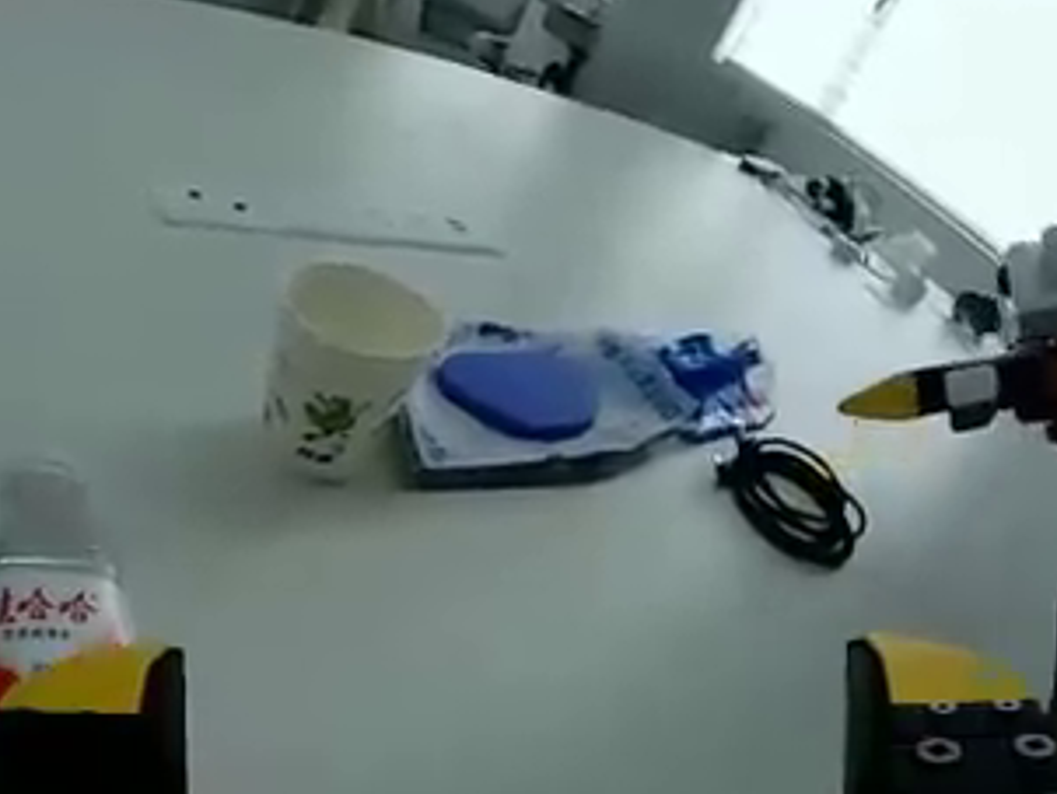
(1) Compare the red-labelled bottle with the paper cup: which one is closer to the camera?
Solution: The red-labelled bottle.
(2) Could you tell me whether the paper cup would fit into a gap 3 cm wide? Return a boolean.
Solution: False
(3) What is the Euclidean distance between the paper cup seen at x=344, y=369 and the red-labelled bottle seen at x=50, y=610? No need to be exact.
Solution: 15 cm.
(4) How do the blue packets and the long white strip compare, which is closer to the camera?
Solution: The blue packets.
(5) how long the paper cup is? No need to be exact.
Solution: 9 cm.
